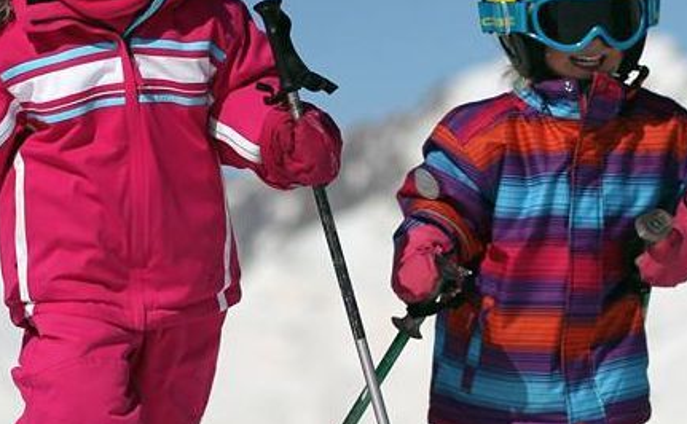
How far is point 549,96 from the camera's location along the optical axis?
5.78 m

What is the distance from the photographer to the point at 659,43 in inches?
2952

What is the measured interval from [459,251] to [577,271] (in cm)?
34

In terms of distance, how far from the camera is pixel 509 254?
5.73m

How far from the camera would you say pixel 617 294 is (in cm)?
580

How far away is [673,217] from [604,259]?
232 mm

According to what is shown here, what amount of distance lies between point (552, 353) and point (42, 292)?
4.80 ft

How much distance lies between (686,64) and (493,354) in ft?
228

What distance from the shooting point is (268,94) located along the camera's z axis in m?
5.52

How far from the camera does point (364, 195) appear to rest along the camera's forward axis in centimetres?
6992

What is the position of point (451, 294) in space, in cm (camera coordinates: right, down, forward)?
(30, 23, 562)

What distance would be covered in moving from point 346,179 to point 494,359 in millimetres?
68174

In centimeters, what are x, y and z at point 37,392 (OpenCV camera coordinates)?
(-81, 48, 529)

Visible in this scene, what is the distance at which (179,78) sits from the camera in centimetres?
544

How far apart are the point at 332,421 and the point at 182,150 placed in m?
41.9

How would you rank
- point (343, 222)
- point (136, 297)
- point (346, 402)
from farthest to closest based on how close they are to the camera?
point (343, 222), point (346, 402), point (136, 297)

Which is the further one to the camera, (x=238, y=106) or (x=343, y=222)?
(x=343, y=222)

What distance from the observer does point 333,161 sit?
5.46 m

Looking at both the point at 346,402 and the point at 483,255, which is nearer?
the point at 483,255

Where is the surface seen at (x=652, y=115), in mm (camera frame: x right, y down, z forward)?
(902, -281, 5863)

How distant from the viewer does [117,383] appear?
5.28 m

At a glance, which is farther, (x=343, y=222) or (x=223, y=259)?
(x=343, y=222)

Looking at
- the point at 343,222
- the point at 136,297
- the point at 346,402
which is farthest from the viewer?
the point at 343,222
